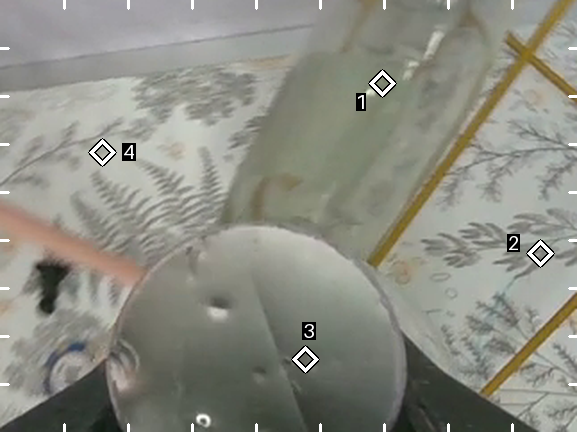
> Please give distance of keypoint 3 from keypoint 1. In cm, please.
26.2cm.
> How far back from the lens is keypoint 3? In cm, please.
9.0cm.
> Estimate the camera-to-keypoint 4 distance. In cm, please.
50.2cm.
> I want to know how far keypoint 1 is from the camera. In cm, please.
33.8cm.
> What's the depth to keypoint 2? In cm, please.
43.6cm.
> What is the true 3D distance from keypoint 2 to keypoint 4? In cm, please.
27.8cm.
